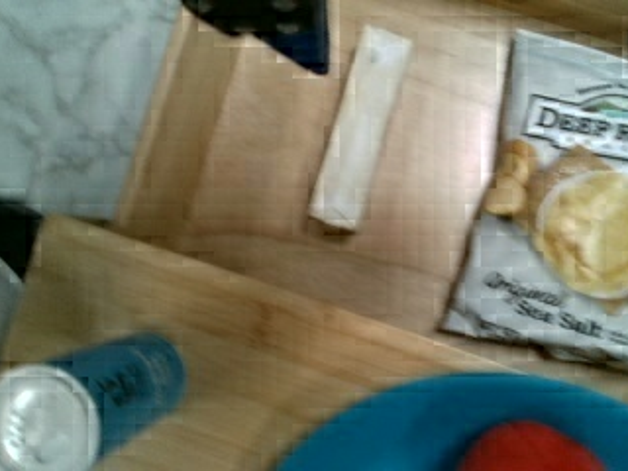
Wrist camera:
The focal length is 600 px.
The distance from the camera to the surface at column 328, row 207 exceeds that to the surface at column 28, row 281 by 0.054m.
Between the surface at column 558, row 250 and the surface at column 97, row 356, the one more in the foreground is the surface at column 97, row 356.
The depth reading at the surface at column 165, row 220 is 0.362m.
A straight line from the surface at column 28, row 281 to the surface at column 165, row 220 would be 0.084m long.
